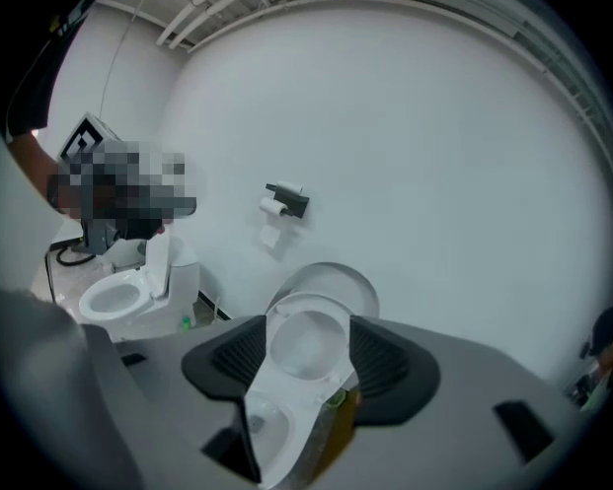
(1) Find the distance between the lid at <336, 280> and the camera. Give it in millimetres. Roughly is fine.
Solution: 455
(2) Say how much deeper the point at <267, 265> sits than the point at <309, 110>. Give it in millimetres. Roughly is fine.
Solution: 246
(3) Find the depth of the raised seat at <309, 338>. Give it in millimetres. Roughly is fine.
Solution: 489
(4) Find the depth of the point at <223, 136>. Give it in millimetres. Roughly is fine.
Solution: 706
